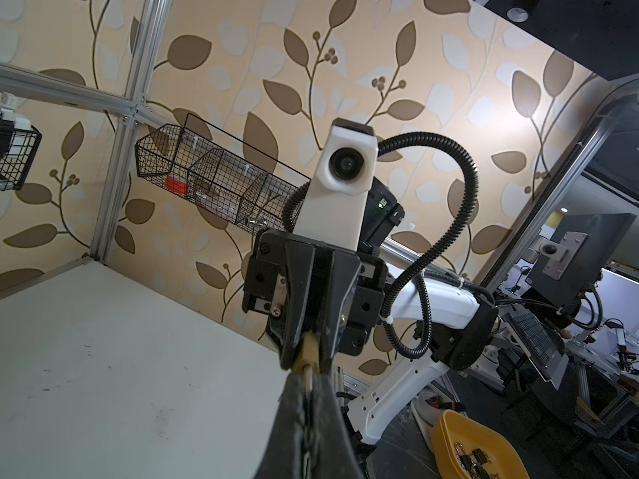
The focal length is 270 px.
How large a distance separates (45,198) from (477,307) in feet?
2.896

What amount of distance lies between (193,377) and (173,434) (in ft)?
0.394

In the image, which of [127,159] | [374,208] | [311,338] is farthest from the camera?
[127,159]

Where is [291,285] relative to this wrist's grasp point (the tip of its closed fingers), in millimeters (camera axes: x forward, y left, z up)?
(58, 12, 26)

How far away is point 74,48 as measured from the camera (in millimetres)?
498

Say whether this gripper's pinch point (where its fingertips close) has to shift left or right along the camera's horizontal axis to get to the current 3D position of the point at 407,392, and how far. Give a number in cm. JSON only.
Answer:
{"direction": "right", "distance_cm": 15.5}

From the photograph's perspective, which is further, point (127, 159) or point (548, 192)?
point (127, 159)

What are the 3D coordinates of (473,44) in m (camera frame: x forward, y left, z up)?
(0.613, -0.346, 0.411)

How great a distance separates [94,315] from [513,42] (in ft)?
3.633

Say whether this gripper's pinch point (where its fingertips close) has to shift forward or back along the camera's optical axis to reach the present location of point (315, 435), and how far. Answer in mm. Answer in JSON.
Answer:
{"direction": "back", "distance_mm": 27}

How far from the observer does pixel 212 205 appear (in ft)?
2.000

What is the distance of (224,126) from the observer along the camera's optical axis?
687 mm

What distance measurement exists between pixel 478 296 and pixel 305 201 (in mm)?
398

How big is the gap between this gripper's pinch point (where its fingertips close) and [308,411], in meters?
0.012

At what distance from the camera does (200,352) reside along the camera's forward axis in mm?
651

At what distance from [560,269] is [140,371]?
97.3 cm

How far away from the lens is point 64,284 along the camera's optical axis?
0.622m

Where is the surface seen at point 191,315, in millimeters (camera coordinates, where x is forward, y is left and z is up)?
(735, 359, -199)

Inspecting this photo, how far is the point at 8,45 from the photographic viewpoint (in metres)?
0.403

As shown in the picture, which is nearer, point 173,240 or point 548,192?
point 548,192

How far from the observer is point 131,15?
1.908ft

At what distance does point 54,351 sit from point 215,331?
325mm

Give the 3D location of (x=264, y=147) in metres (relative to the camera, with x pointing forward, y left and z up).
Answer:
(0.695, 0.147, 0.224)

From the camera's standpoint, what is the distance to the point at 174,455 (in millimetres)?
450

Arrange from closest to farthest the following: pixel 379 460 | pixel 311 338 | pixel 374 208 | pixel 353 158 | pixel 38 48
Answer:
pixel 311 338 < pixel 353 158 < pixel 374 208 < pixel 38 48 < pixel 379 460

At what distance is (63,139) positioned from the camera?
0.548 meters

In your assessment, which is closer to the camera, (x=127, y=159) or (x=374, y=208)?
(x=374, y=208)
